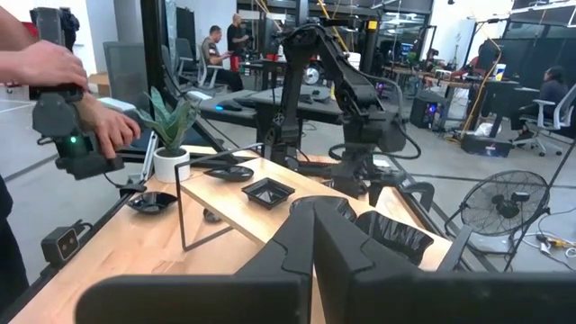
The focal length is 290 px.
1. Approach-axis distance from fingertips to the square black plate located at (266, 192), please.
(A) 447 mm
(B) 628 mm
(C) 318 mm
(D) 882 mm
C
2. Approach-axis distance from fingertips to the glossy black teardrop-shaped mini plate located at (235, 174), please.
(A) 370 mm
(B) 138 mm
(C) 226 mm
A
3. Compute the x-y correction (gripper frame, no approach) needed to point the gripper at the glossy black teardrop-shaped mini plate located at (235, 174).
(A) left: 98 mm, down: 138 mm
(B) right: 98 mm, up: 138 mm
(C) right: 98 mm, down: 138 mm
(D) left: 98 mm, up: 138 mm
A
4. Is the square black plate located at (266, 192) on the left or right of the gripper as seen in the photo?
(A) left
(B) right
A
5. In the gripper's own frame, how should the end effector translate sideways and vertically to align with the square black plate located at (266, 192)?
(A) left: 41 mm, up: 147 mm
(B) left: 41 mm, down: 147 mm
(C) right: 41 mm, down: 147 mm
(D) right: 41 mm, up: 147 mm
B
